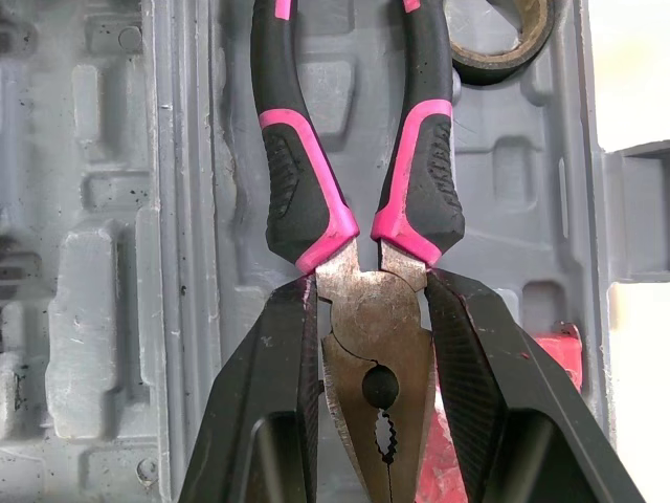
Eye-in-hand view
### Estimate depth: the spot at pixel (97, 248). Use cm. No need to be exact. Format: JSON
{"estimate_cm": 12}

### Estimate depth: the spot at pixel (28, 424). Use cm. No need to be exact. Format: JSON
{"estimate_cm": 13}

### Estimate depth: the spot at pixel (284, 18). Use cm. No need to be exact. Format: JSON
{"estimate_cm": 11}

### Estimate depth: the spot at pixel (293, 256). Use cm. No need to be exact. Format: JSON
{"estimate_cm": 10}

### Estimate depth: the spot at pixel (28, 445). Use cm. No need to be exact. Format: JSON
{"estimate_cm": 13}

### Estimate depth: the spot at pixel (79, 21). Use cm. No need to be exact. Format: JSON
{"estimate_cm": 13}

